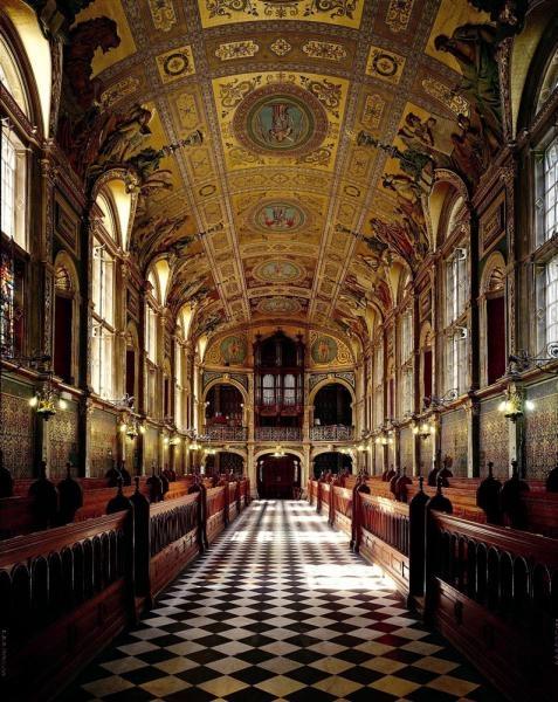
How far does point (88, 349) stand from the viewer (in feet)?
52.3

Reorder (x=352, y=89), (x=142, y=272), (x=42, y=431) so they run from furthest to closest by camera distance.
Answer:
1. (x=142, y=272)
2. (x=352, y=89)
3. (x=42, y=431)

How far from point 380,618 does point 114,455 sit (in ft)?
41.6

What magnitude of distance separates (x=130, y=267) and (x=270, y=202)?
5.88 meters

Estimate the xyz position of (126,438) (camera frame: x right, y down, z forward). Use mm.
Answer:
(-4480, 2567, 19859)

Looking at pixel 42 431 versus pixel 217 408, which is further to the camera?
pixel 217 408

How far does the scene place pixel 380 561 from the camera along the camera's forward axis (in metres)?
10.6

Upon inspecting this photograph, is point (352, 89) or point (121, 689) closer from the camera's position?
point (121, 689)

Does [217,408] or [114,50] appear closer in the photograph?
[114,50]

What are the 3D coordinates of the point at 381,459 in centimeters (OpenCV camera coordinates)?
(472, 496, 3089)

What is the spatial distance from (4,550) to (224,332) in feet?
121

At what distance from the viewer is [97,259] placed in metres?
18.7

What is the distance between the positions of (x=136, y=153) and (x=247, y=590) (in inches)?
488

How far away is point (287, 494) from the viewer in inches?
1681

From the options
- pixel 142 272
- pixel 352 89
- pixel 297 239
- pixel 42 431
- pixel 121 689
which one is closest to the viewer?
pixel 121 689

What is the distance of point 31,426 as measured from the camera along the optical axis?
1241 cm

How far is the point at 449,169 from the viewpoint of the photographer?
17.1m

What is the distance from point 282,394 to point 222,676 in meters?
36.4

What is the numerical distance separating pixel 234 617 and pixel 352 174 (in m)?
15.9

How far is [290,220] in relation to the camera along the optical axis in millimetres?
25469

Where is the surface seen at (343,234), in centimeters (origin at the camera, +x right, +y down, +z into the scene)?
(243, -440, 2548)

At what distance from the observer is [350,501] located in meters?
16.2

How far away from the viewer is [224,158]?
789 inches
